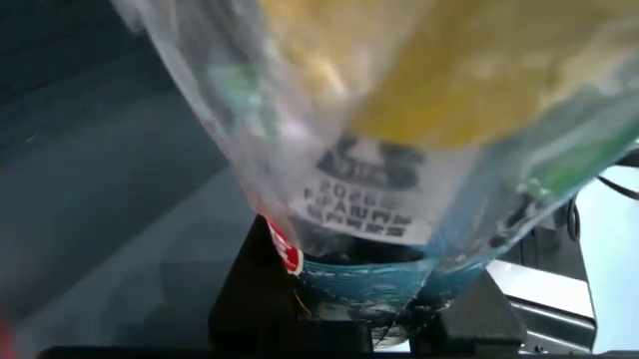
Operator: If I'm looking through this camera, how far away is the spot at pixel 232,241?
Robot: 275 millimeters
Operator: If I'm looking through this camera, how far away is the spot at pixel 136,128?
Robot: 344 millimeters
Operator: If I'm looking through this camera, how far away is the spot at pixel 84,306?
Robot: 223 millimeters
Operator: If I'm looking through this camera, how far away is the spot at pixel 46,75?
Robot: 302 millimeters
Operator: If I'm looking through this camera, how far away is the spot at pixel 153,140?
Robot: 337 millimeters
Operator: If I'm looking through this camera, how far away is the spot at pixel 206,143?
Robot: 347 millimeters
